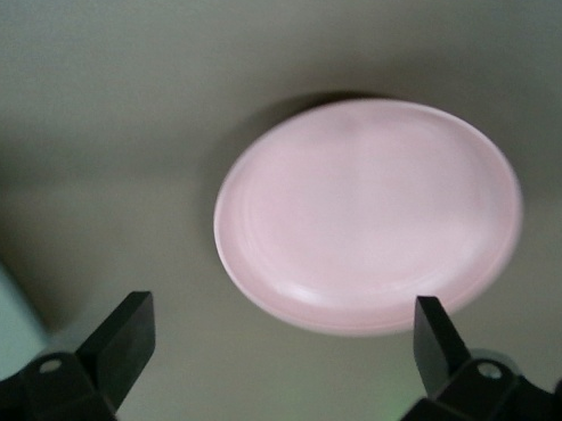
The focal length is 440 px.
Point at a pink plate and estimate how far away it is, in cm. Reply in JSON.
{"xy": [368, 205], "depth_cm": 30.0}
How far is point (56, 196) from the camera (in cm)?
29.4
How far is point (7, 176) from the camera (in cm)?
28.5
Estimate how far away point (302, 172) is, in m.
0.284
